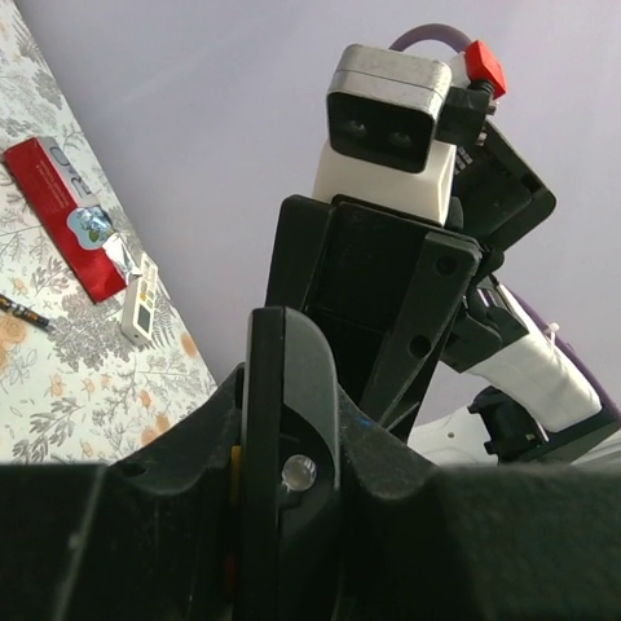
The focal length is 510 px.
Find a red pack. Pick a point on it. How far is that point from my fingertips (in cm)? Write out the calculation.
Where the fingertips would meet: pixel (285, 376), depth: about 14.9 cm
Red pack: pixel (69, 210), depth: about 54.5 cm
Ahead = object depth - fingertip depth = 54.5 - 14.9 = 39.6 cm
Right of the fingertips: about -23.7 cm
Down from the fingertips: about -13.1 cm
Straight-line distance = sqrt(ahead^2 + right^2 + down^2) = sqrt(39.6^2 + (-23.7)^2 + (-13.1)^2) = 48.0 cm
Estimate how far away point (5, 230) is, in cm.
48.6
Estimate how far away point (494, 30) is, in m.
0.669
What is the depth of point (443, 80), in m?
0.177
